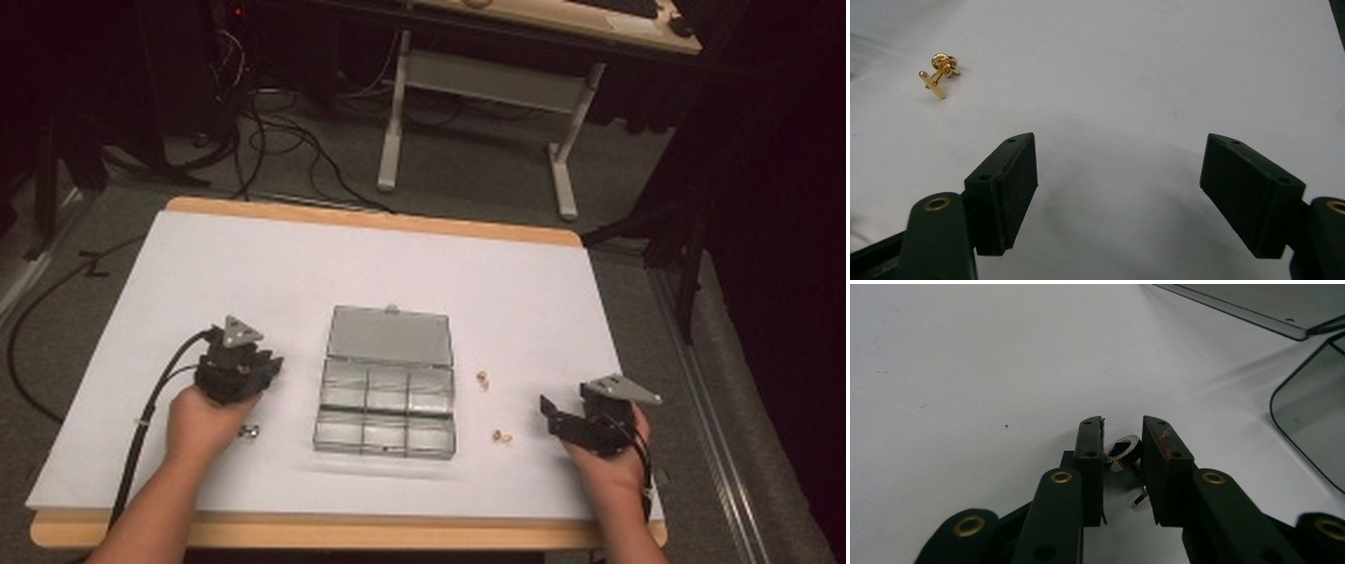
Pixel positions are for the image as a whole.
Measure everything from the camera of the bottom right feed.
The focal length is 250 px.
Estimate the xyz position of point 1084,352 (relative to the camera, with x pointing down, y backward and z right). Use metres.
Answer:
(-0.040, -0.142, -0.008)

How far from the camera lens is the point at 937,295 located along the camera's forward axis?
6.19 inches

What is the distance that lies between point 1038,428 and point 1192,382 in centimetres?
8.4

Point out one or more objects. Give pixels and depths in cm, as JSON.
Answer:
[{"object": "silver cufflink", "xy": [1125, 454], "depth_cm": 8.8}]

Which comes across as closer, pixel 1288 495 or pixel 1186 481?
pixel 1186 481

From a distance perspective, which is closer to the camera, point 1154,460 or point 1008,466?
point 1154,460

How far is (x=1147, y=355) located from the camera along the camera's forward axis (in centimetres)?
14.3

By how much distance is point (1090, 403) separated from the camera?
0.412ft

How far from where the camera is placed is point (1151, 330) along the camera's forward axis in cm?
15.4

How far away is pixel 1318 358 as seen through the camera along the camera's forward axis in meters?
0.097

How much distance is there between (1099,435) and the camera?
0.084 m

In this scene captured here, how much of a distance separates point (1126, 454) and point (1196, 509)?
31 mm

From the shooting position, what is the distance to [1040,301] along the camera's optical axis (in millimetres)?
160

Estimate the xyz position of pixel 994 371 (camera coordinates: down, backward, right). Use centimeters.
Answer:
(-2.7, -13.2, -5.4)

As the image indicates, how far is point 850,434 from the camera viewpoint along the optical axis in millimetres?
111

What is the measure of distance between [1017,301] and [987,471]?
11.0 centimetres

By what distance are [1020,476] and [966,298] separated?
0.123 m

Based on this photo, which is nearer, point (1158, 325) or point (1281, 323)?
point (1281, 323)
